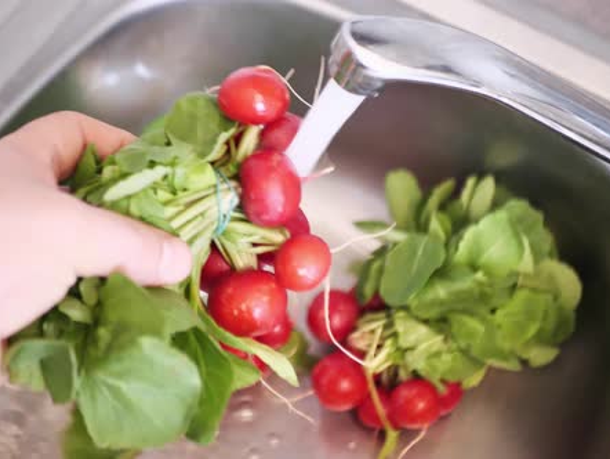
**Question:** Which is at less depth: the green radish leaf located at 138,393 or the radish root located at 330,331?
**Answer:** the green radish leaf

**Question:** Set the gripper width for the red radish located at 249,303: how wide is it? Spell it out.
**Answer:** three centimetres

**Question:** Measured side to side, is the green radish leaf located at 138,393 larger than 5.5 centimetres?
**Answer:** no

